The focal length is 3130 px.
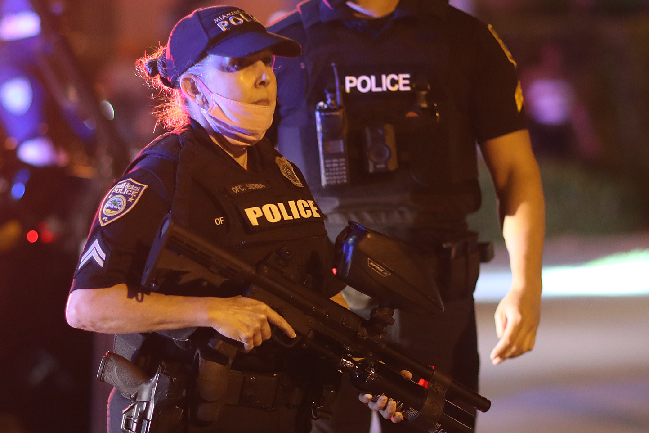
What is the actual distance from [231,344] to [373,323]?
0.52 metres

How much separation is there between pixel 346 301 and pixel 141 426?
1630 millimetres

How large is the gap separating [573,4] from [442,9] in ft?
107

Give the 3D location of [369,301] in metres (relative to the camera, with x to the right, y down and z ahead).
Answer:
(0.11, 0.21, 7.58)

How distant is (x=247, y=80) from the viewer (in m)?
6.16

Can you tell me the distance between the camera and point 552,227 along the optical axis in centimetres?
3112

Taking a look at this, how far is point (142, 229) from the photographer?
6047 millimetres

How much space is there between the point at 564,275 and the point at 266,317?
65.9 feet

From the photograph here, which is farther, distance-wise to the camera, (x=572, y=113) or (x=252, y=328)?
(x=572, y=113)

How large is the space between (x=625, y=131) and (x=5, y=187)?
21.5 metres

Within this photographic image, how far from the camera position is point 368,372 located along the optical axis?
633 cm

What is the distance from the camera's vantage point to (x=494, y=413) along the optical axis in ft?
51.1

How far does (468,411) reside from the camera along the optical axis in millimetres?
6621

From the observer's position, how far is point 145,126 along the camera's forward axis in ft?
86.9

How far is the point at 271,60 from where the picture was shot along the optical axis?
656 centimetres

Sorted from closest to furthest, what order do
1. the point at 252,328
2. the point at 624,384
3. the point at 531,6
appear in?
the point at 252,328, the point at 624,384, the point at 531,6

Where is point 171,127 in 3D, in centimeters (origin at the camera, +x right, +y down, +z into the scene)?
(-32, -19, 659)

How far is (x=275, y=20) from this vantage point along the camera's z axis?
8.05 metres

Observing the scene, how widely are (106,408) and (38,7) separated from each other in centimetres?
141

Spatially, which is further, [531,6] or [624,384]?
[531,6]

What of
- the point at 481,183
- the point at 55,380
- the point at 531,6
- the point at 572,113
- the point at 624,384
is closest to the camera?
the point at 481,183

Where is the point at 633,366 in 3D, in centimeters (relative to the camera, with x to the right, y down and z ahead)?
(174, 85, 1772)

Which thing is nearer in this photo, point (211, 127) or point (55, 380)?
point (211, 127)
